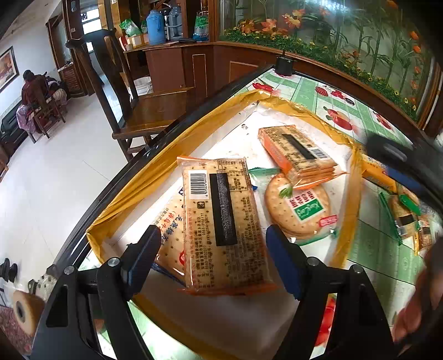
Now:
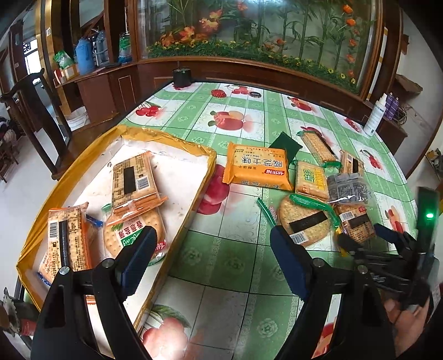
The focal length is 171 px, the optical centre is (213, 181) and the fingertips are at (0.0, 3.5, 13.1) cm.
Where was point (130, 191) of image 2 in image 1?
[310, 157]
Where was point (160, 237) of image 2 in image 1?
[329, 211]
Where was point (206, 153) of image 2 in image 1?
[350, 143]
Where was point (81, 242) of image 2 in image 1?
[252, 206]
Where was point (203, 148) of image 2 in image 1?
[347, 138]
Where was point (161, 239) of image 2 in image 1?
[330, 213]
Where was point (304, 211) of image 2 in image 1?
[405, 211]
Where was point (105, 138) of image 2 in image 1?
[245, 96]
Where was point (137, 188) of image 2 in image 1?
[316, 156]
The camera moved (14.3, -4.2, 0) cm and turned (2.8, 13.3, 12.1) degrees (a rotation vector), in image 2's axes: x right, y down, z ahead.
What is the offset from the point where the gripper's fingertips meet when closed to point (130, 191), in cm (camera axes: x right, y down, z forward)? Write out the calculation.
Same point in image 1: (310, 157)
Lens distortion: too large to triangulate
Estimated depth: about 17.0 cm
Right of the camera: about -8.9 cm
Down from the camera: about 1.0 cm
From the fingertips = (right, down, depth) - fingertips = (-8.9, 1.0, 17.0) - (0.0, 3.5, 13.1) = (-8.9, -2.5, 3.9) cm
Would closing now pinch that exact spot? no
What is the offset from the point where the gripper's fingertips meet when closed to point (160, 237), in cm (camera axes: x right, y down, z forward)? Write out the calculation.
Same point in image 1: (329, 211)
Lens distortion: too large to triangulate
Estimated depth: about 16.7 cm
Right of the camera: about -5.5 cm
Down from the camera: about 5.8 cm
From the fingertips = (right, down, depth) - fingertips = (-5.5, 5.8, 16.7) - (0.0, 3.5, 13.1) = (-5.5, 2.3, 3.6) cm
Would closing now pinch that exact spot? no
